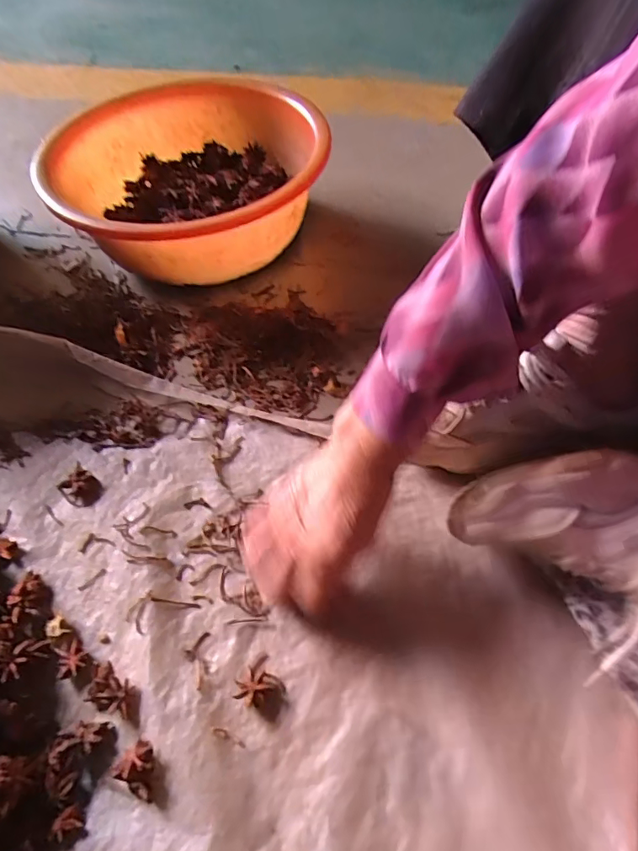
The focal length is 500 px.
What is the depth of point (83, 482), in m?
0.443
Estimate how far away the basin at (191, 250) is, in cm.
62.8
